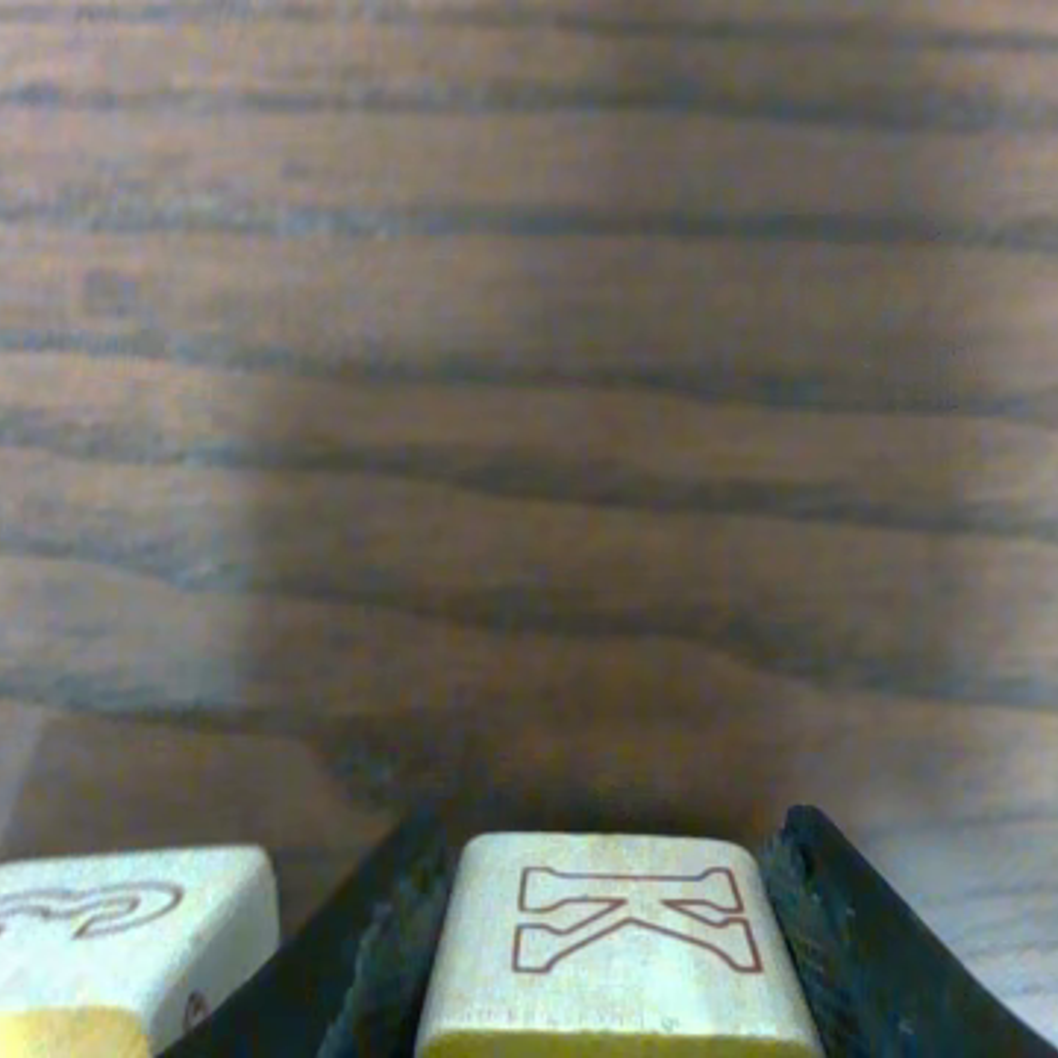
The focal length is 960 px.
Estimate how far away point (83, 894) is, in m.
0.089
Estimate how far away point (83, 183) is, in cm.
9.5
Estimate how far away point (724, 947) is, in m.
0.074
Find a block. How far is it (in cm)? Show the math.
Location: (609, 944)
Endpoints: (439, 946), (783, 946)
Size in the image = 783 - 439 = 344 px
Real size ≈ 2.7 cm
Distance from the camera = focal length × real size / size in the image = 960 × 2.7 / 344 = 7.5 cm
